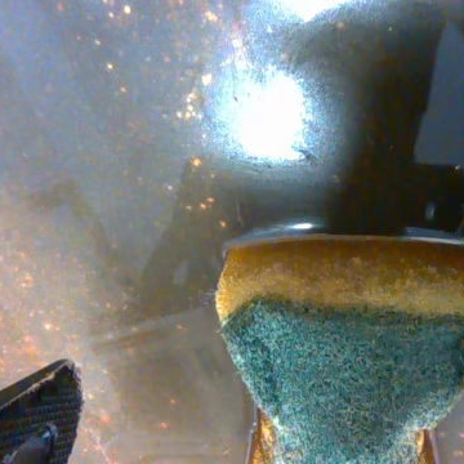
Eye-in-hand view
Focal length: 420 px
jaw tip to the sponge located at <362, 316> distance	3 centimetres
